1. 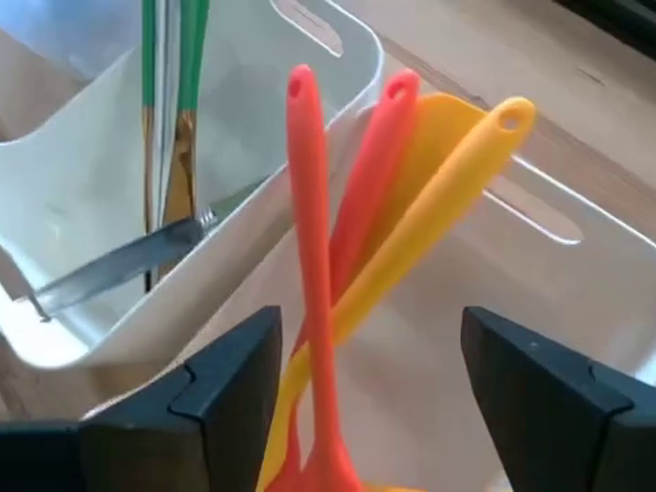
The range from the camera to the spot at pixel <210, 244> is 17.5 centimeters.
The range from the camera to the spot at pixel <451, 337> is 21.8 centimeters.
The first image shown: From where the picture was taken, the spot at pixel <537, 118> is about 25.0 centimeters away.
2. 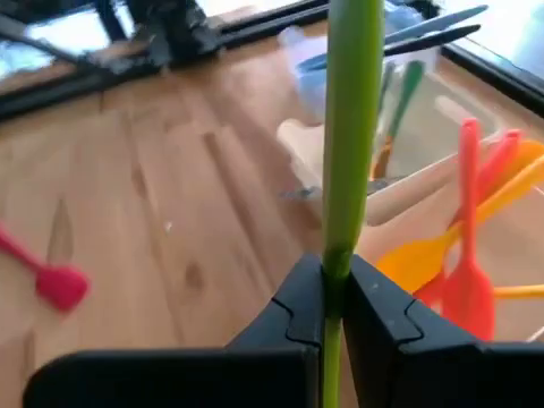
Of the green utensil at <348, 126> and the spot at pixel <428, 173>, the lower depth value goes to the green utensil at <348, 126>.
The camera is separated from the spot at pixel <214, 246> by 40.1 centimeters.
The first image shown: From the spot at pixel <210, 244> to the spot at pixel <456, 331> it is 12.7 centimeters.
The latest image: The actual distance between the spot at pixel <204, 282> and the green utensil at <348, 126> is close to 32.4 centimeters.
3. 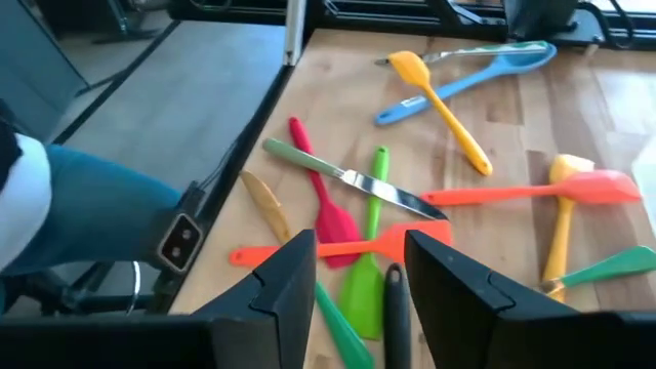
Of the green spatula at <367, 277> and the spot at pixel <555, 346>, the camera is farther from the green spatula at <367, 277>.
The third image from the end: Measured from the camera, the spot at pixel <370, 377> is 21.9 centimeters away.
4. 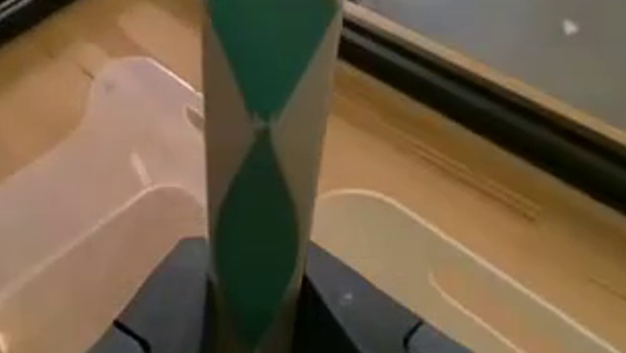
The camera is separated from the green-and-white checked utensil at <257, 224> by 8.1 centimeters.
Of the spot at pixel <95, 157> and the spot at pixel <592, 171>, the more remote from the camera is the spot at pixel <95, 157>.
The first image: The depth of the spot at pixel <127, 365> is 24.7 centimeters.
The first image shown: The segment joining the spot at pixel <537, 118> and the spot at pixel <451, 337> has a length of 13.6 centimeters.
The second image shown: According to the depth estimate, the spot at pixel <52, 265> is 42.0 centimeters from the camera.
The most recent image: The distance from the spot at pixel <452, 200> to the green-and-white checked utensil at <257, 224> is 27.2 centimeters.
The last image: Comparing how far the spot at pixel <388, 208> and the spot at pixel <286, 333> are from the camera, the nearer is the spot at pixel <286, 333>.
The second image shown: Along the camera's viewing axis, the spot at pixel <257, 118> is 54.3 centimeters out.
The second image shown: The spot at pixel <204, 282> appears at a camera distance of 37.3 centimeters.
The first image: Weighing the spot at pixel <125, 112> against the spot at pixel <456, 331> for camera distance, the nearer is the spot at pixel <456, 331>.
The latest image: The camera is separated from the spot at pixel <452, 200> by 34.4 centimeters.
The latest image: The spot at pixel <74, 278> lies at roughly 33.6 centimeters from the camera.
